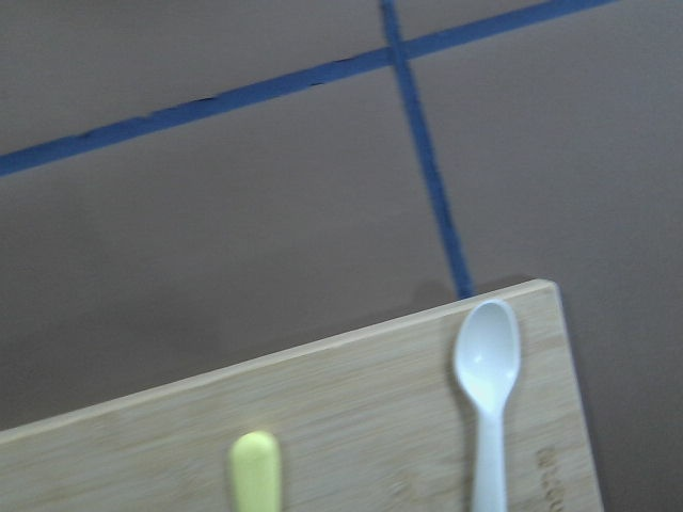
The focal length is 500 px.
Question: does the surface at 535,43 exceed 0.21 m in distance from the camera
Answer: yes

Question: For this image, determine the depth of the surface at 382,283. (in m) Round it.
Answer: about 0.27 m

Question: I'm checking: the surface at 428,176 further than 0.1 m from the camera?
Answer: yes

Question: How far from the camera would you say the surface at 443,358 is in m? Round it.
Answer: about 0.26 m

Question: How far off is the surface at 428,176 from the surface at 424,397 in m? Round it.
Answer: about 0.12 m

